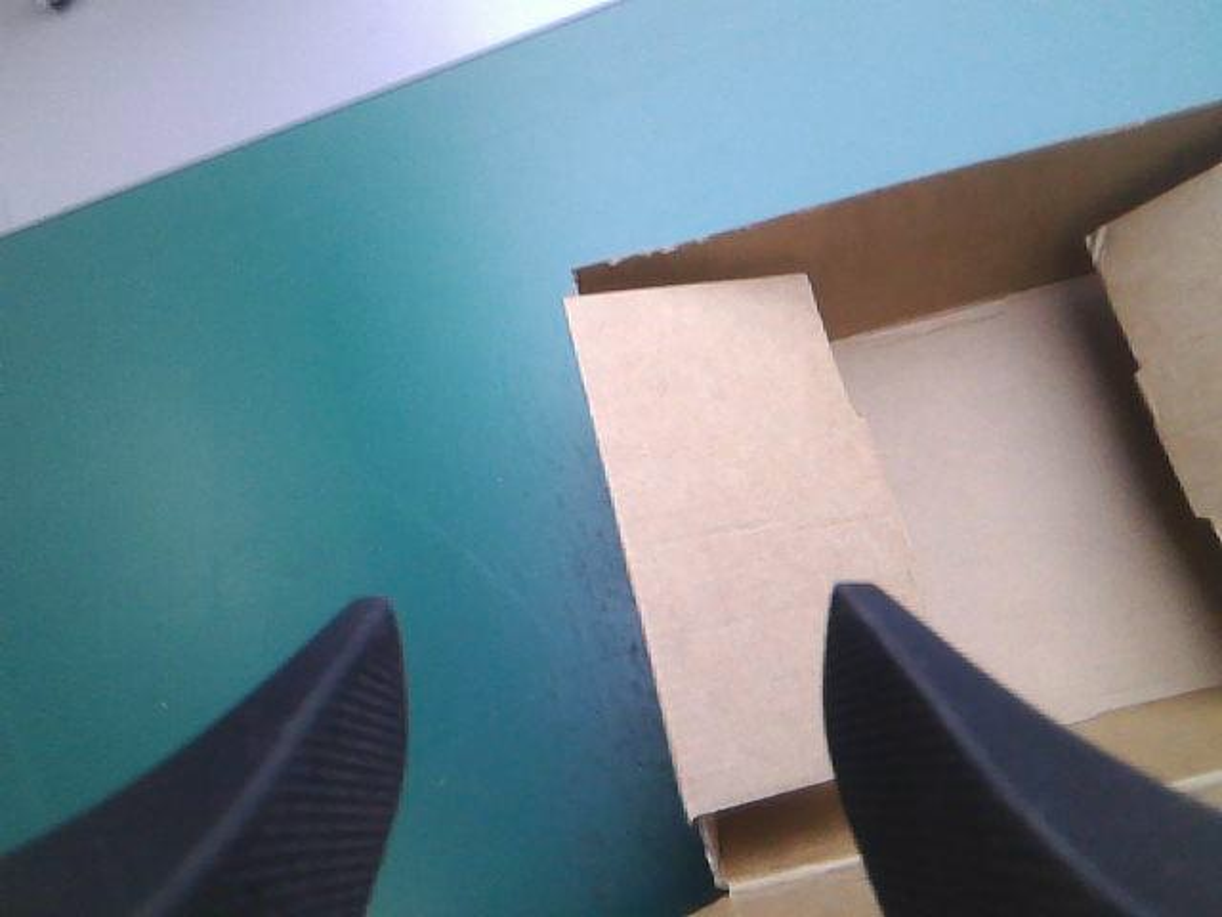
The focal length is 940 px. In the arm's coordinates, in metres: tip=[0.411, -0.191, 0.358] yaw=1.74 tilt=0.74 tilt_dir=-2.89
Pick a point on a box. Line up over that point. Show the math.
Box: pixel (940, 434)
Where the gripper would land: (673, 739)
Gap right in the picture ≈ 0.122 m
Gap up in the picture ≈ 0.119 m
Picture right, in the arm's axes = (cos(yaw), sin(yaw)) = (cos(1.74), sin(1.74)) = (-0.168, 0.986)
Picture up, in the arm's axes = (-sin(yaw), cos(yaw)) = (-0.986, -0.168)
Move = gap right × picture right + gap up × picture up = 0.122 × (-0.168, 0.986) + 0.119 × (-0.986, -0.168) = (-0.138, 0.100) m
Goal = tip + move = (0.411, -0.191) + (-0.138, 0.100) = (0.273, -0.091) m
Distance to move = √((-0.138)² + 0.100²) = 0.170 m
Lined up already (within 0.02 m)? 0.170 ≥ 0.02, so no
